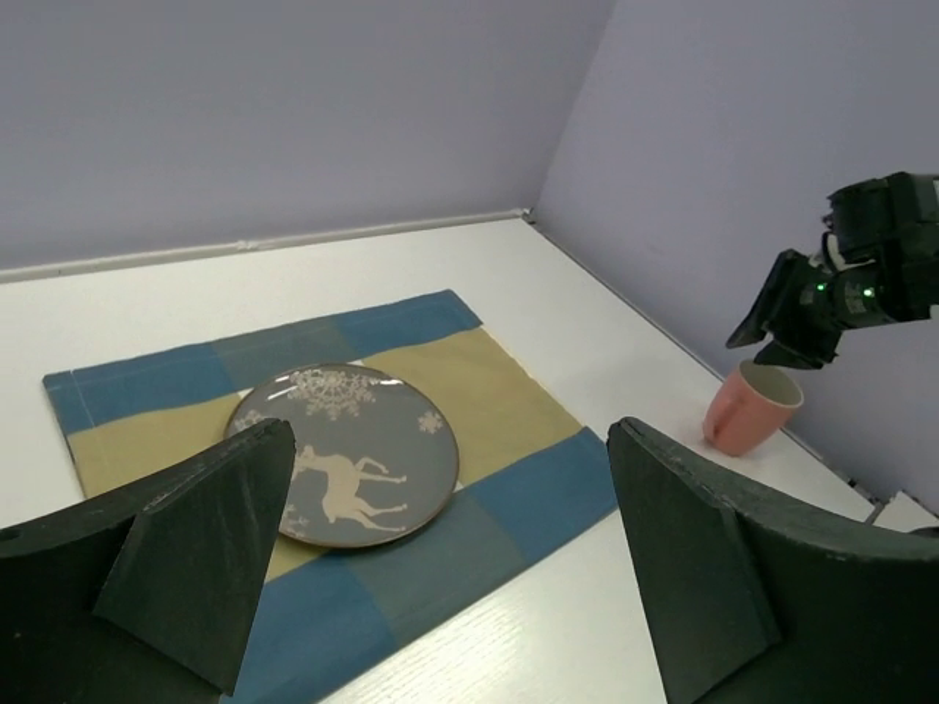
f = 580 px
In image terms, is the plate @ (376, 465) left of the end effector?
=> yes
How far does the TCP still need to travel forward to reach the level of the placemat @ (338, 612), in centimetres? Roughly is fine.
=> Looks like 4cm.
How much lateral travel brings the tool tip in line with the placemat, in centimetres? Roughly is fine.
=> Looks like 9cm to the left.
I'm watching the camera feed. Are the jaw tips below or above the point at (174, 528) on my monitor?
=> In the frame, the jaw tips are above the point at (174, 528).
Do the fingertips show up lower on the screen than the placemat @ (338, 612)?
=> No.
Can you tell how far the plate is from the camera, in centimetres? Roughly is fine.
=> Depth: 53cm.
